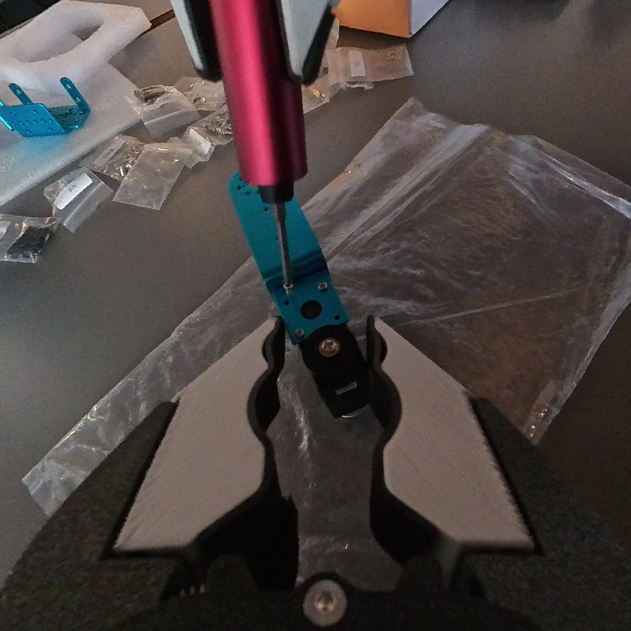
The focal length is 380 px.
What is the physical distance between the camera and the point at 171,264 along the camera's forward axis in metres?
0.242

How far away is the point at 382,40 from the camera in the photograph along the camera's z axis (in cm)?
32.5

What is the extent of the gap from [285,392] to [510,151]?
0.193 metres

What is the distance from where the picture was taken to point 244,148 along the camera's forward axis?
0.358 ft

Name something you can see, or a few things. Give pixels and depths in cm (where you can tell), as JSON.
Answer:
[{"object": "clear plastic bag", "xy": [492, 256]}, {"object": "screwdriver", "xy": [259, 50], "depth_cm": 9.6}, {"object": "blue metal bracket", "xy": [302, 247], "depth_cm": 15.3}, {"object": "black servo", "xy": [342, 368], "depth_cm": 12.6}]

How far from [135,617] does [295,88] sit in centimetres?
11.4

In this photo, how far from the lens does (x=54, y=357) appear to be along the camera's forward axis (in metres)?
0.222

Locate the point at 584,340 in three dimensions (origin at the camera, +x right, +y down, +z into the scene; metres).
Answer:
(0.120, 0.012, 0.163)

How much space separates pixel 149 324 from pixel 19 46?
0.371 metres

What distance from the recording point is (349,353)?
5.08 inches

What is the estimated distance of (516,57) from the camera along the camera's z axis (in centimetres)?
27.9

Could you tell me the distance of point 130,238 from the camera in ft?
0.859

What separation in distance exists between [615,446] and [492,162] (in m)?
0.168

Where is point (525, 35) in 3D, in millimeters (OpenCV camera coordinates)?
(151, -196, 290)

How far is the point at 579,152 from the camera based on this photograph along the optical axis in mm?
221
